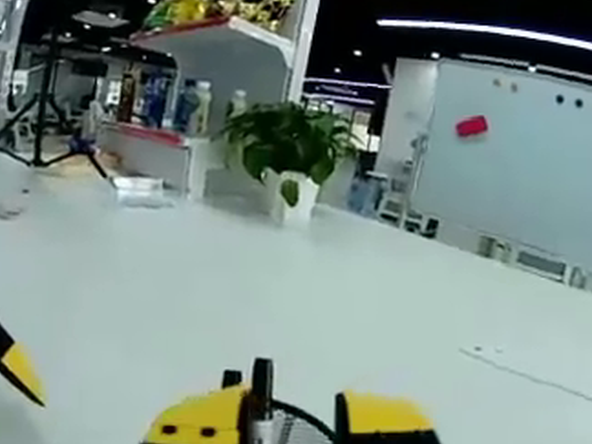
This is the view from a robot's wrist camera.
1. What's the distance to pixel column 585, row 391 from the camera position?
0.361 m or so.
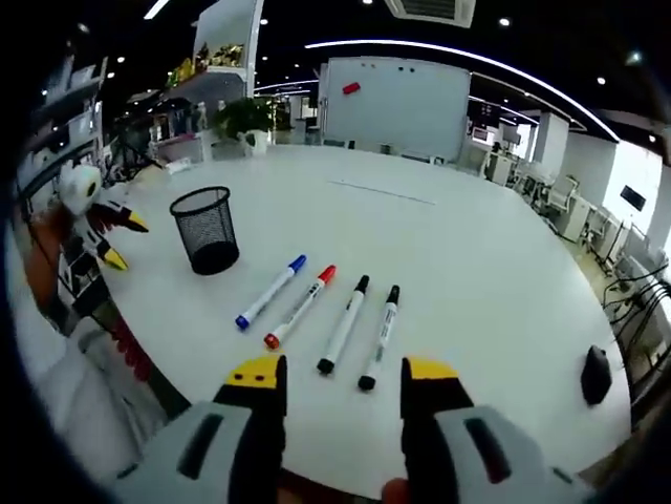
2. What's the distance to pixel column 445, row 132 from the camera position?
1.066 m or so.
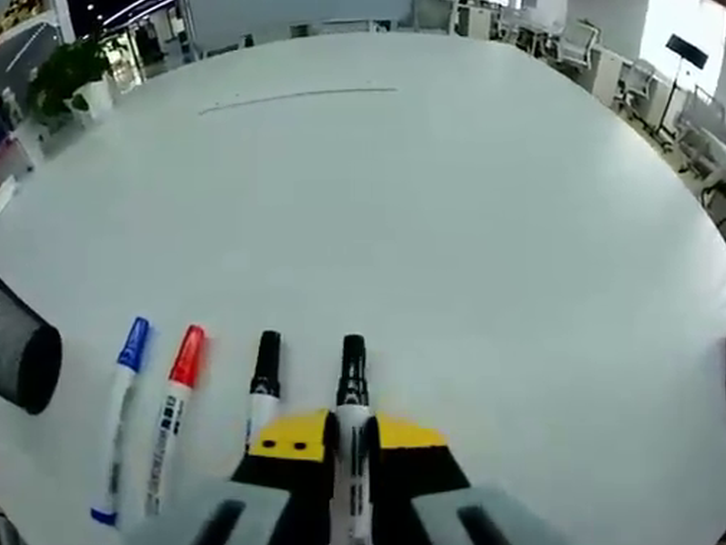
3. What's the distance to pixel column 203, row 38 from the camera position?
0.836 m or so.
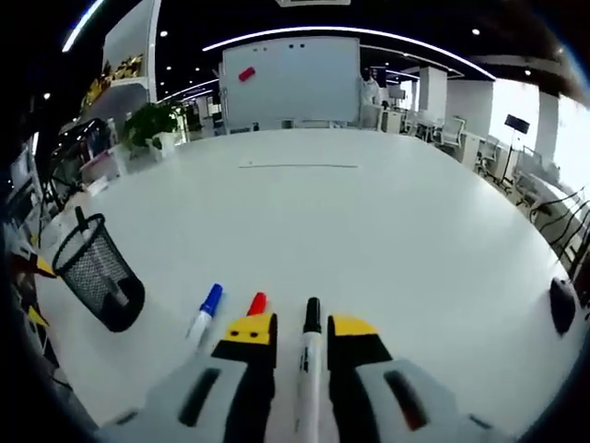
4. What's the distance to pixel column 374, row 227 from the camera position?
0.239 m or so.
